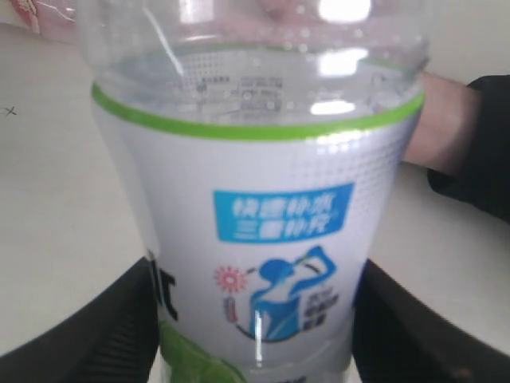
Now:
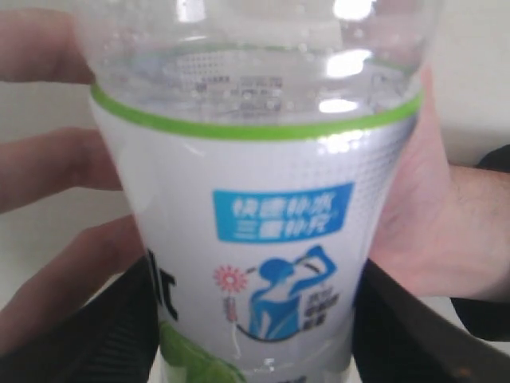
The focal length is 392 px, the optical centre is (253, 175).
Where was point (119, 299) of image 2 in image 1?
on the gripper
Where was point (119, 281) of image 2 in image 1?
on the gripper
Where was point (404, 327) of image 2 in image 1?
on the gripper
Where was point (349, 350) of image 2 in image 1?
on the gripper
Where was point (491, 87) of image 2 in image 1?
[464, 61]
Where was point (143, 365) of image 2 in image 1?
on the gripper
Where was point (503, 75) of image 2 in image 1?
[472, 55]
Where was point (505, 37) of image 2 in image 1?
[472, 33]
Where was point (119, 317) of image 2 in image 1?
on the gripper
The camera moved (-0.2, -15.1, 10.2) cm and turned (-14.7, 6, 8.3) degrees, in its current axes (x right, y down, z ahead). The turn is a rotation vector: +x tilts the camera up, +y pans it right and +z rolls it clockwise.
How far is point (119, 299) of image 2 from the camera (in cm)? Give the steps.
In image 1: it moves with the camera, so can't triangulate
Depth by eye ≈ 8.9 cm
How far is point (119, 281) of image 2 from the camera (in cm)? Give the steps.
In image 1: it moves with the camera, so can't triangulate
Depth by eye ≈ 9.8 cm
